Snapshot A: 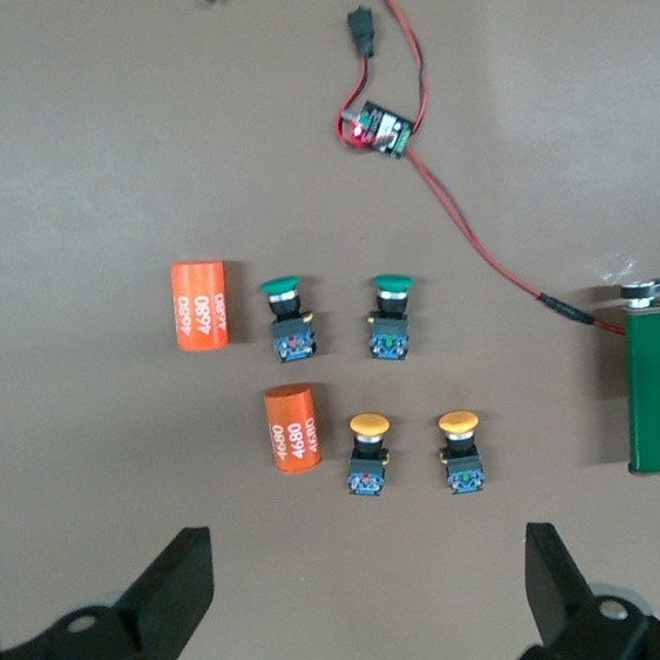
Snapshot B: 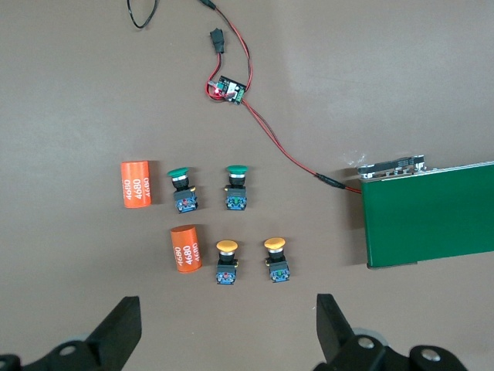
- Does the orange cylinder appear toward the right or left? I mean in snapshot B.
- left
